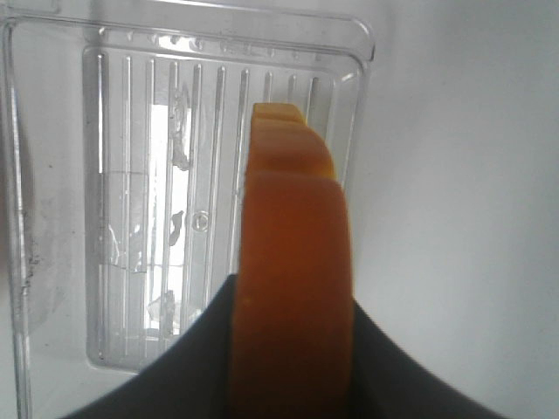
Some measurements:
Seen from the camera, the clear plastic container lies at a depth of 21cm.
